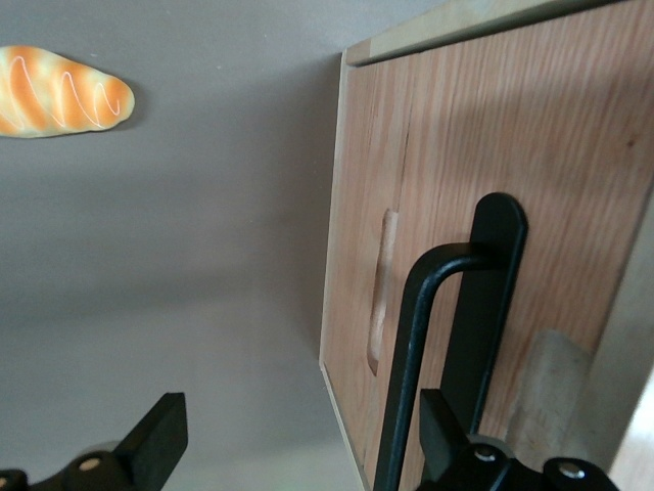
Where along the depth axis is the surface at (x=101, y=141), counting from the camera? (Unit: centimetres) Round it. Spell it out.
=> Thirty-four centimetres.
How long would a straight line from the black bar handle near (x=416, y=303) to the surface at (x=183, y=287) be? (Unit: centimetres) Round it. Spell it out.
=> Thirty centimetres.
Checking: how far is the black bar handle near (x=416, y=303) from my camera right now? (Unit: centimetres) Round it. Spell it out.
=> Fifteen centimetres.
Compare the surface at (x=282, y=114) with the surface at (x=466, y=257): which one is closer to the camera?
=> The surface at (x=466, y=257).
